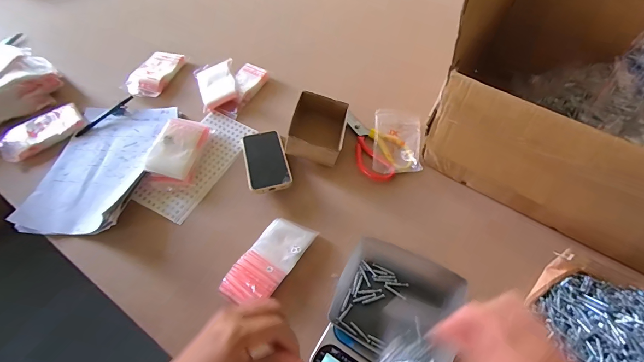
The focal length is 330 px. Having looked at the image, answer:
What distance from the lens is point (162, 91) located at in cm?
75.7

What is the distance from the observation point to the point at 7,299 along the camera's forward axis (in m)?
1.05

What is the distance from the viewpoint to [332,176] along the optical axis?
641mm

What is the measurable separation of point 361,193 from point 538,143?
0.29 metres

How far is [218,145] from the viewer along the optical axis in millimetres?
684

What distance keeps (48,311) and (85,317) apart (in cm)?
11.4

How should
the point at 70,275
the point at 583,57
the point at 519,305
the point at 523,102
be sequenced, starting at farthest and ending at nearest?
1. the point at 70,275
2. the point at 583,57
3. the point at 523,102
4. the point at 519,305

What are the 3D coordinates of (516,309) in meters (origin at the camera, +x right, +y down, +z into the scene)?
(0.144, 0.094, 0.244)

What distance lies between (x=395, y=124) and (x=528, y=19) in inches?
12.51

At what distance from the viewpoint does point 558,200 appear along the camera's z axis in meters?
0.50

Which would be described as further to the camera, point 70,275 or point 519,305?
point 70,275

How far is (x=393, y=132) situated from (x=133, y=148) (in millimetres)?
530

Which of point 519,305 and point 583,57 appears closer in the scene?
point 519,305

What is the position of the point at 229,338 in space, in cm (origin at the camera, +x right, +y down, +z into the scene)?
(-8.0, 13.6, 28.6)

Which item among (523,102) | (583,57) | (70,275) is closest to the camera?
(523,102)

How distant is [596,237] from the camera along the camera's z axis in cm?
52.3

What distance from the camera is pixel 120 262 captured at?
0.58 meters

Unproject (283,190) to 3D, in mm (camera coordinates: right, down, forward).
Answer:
(-69, 16, 591)

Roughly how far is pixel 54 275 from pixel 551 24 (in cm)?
148.6

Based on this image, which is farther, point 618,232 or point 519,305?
point 618,232

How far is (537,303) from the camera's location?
0.50 metres

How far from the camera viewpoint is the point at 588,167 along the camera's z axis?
44.1 centimetres

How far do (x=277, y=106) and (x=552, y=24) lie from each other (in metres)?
0.60
